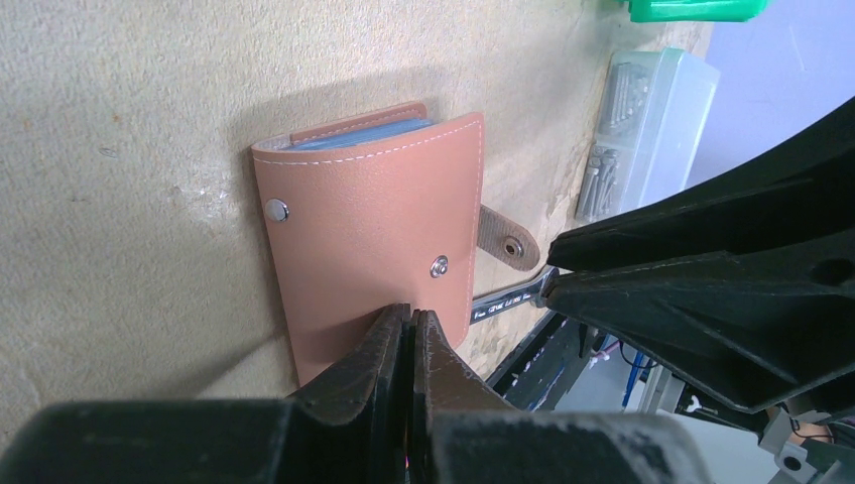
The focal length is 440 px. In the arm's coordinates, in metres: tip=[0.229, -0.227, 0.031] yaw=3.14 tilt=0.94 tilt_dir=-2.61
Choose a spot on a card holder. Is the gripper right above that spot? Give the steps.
Card holder: pixel (375, 226)
Spot straight below the gripper: (355, 288)
Offset right in the image ≈ -0.013 m (measured in the arm's xy plane; from this camera angle, the point appears right of the landing spot)
Offset up in the image ≈ 0.036 m
Image right, in the arm's axes = (cos(yaw), sin(yaw)) = (cos(3.14), sin(3.14)) = (-1.000, 0.002)
Image up, in the arm's axes = (-sin(yaw), cos(yaw)) = (-0.002, -1.000)
Move = offset right × image right + offset up × image up = -0.013 × (-1.000, 0.002) + 0.036 × (-0.002, -1.000) = (0.013, -0.036) m
Target = tip + move = (0.229, -0.227) + (0.013, -0.036) = (0.242, -0.263) m
Length of the move = √(0.013² + (-0.036)²) = 0.038 m
Lined up (within 0.02 m)? 0.038 ≥ 0.02, so no
